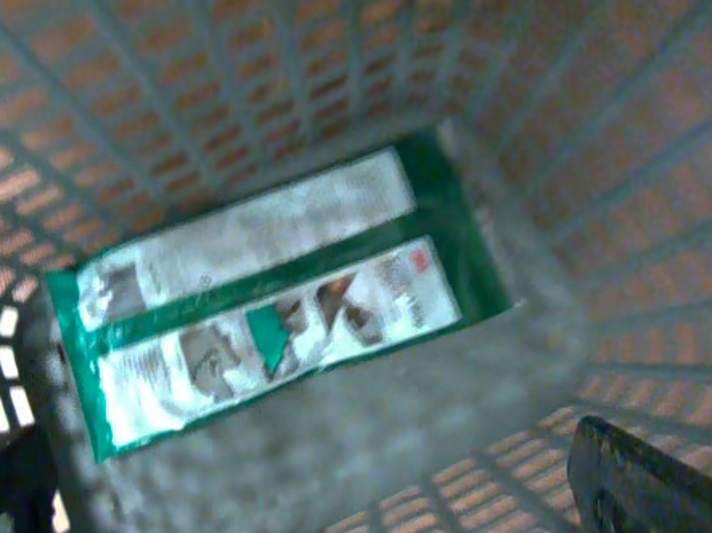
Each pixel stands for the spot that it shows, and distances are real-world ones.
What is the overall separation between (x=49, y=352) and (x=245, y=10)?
269 millimetres

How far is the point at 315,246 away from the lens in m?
0.357

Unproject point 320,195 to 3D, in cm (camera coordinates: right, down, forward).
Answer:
(-2.5, -5.0, 36.5)

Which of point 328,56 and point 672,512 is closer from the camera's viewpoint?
point 672,512

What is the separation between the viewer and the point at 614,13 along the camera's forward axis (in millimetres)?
224

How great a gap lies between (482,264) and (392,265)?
62mm

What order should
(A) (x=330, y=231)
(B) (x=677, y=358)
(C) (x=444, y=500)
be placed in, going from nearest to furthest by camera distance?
1. (B) (x=677, y=358)
2. (C) (x=444, y=500)
3. (A) (x=330, y=231)

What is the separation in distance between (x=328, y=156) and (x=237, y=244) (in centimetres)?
9.0

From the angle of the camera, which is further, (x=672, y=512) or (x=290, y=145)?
(x=290, y=145)

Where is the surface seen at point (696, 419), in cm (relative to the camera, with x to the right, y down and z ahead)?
(14.2, 6.4, 22.8)

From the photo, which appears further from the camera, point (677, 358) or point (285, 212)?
point (285, 212)

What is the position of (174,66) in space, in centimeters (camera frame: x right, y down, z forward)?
(-8.7, -9.6, 24.3)

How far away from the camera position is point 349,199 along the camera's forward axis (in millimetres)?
363

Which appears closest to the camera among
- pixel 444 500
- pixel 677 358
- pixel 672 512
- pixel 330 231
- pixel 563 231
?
pixel 672 512

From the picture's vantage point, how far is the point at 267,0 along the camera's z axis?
23.4cm

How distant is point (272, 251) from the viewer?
1.169 feet

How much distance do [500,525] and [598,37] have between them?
0.716 feet

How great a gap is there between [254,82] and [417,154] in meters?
0.136

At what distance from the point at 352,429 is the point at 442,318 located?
9.4 centimetres

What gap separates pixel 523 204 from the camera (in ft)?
1.166

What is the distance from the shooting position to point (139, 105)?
25.3cm

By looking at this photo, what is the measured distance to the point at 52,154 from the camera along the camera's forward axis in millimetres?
253

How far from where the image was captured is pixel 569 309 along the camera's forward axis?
0.350 m
